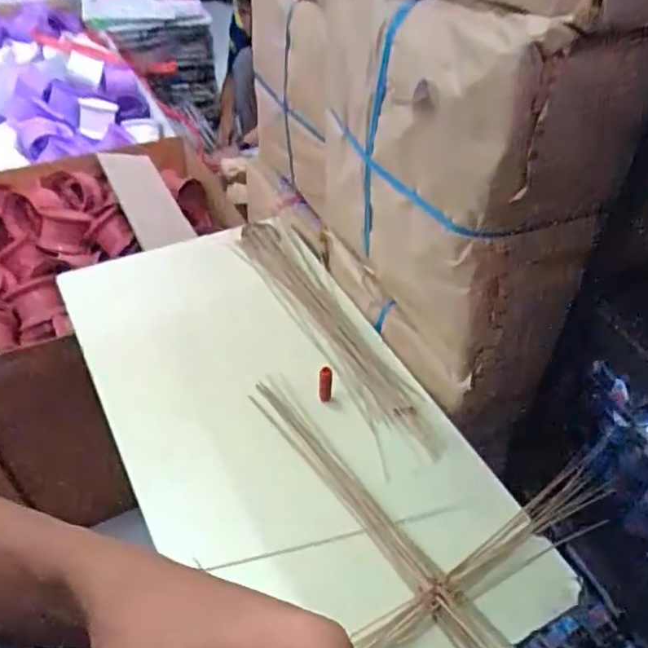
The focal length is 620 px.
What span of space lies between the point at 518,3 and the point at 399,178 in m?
0.226

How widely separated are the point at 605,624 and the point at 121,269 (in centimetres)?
96.0

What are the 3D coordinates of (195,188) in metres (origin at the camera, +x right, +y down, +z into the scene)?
(-0.309, -0.325, 1.531)

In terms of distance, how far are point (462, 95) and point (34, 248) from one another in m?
1.126

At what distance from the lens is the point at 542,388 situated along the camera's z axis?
0.866 meters

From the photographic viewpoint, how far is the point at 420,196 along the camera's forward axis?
70.9 centimetres

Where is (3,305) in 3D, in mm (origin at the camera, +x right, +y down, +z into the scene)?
(-619, -34, 1232)

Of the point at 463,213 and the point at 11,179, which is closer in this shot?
the point at 463,213

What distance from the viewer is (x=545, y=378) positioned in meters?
0.855

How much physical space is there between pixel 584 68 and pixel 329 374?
1.513ft

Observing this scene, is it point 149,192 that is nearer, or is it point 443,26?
point 443,26

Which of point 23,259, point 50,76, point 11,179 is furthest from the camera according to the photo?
point 50,76

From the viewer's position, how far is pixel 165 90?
2.554 meters

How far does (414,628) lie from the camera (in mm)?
627

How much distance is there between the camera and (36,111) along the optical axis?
1741 mm

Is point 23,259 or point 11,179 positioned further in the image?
point 11,179

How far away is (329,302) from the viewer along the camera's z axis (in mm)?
988

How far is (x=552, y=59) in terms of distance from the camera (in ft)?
1.701

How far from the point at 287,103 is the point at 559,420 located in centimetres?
69.6

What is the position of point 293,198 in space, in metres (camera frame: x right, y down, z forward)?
(-0.057, -0.244, 1.232)

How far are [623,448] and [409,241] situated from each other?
17.09 inches

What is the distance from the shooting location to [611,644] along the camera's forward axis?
0.914m

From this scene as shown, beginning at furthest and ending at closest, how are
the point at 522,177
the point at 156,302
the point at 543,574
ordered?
the point at 156,302, the point at 543,574, the point at 522,177
